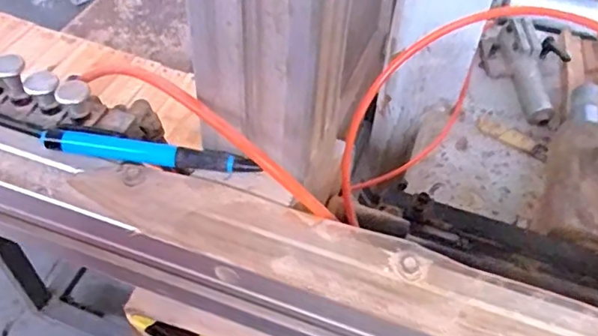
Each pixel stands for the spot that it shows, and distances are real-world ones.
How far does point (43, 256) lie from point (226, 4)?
1335 millimetres

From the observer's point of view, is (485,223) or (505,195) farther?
(505,195)

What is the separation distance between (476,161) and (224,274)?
0.588 metres

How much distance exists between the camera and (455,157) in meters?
0.817

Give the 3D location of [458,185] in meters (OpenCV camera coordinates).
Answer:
(0.222, 0.024, 0.785)

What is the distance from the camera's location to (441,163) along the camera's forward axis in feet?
2.649

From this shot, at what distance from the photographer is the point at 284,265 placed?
0.284 meters

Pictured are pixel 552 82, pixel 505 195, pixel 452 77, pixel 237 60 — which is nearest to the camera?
pixel 237 60

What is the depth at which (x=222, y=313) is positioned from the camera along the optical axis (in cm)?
35.5

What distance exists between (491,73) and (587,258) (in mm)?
449

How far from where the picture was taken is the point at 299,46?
0.259m

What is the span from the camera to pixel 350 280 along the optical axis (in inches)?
11.09

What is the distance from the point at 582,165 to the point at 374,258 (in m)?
0.427

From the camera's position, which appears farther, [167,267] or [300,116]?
[167,267]

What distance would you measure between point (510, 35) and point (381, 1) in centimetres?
33.9

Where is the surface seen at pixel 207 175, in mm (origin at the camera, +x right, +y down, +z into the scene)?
(-51, 4, 320)

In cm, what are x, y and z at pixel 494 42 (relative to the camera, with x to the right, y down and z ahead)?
(32.3, -20.8, 93.7)

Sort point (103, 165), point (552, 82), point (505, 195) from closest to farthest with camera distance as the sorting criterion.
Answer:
point (103, 165), point (505, 195), point (552, 82)

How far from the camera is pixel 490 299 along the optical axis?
278 millimetres

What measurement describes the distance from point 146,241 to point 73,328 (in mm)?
1228

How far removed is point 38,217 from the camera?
338 millimetres

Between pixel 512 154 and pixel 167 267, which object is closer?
pixel 167 267

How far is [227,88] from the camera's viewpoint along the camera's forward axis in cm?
29.7
